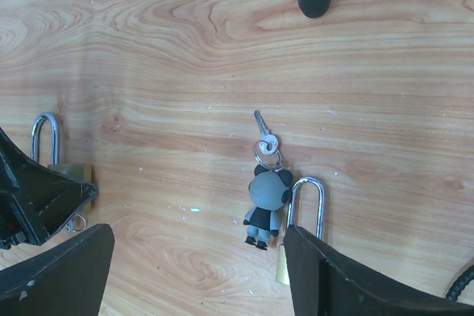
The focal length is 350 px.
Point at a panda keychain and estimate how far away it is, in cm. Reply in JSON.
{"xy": [272, 183], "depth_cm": 23.2}
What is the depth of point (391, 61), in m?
0.205
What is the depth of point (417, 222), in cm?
19.9
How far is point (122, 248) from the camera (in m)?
0.333
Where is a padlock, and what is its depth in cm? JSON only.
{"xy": [321, 203], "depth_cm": 22.5}
